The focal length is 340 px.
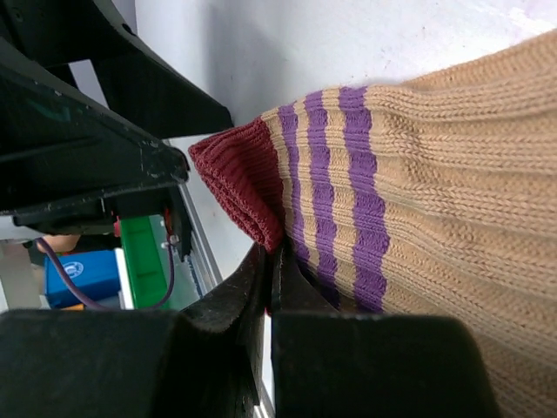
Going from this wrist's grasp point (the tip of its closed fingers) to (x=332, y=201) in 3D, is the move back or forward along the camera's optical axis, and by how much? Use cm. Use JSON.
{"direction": "back", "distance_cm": 3.9}

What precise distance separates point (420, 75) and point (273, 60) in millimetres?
79

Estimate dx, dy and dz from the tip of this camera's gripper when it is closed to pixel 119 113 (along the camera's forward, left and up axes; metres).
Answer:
(0.059, 0.097, 0.076)

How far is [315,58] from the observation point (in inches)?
4.60

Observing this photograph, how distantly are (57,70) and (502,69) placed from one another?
0.214 m

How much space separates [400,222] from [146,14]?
0.444 metres

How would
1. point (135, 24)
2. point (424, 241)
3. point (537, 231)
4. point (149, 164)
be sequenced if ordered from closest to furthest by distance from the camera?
1. point (537, 231)
2. point (424, 241)
3. point (149, 164)
4. point (135, 24)

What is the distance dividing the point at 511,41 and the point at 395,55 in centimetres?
2.9

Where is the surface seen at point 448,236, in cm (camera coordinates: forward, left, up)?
(7.5, -3.6, -0.6)

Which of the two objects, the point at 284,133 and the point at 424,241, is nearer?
the point at 424,241

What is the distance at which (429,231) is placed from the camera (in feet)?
0.259

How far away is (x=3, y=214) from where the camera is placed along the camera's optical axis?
14.5 centimetres

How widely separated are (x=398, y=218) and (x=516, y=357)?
3.8cm

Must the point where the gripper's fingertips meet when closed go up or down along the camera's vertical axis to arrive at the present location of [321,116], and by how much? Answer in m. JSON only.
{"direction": "up", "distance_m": 0.047}

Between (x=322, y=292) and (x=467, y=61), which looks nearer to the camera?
(x=467, y=61)

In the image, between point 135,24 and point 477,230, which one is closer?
point 477,230

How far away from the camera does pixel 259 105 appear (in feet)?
0.538

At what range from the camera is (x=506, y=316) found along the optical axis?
0.067 metres

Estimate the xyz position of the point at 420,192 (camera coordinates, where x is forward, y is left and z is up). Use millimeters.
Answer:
(78, -31, 3)

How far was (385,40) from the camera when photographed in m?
0.088

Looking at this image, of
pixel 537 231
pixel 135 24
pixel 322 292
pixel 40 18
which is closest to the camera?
pixel 537 231

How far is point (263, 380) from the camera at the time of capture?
0.198ft

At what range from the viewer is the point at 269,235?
132 mm

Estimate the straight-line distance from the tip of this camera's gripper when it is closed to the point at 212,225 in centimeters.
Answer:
15.1

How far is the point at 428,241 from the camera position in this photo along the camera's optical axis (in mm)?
79

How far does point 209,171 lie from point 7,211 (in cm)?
9.1

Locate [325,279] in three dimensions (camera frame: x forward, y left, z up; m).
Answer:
(0.119, -0.014, -0.025)
